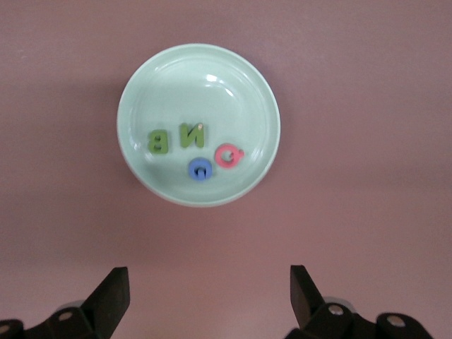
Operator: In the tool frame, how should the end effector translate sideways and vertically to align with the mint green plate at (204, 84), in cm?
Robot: left by 1.6 / up by 14.5
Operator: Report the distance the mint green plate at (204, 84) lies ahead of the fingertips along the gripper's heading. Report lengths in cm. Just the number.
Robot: 19.2
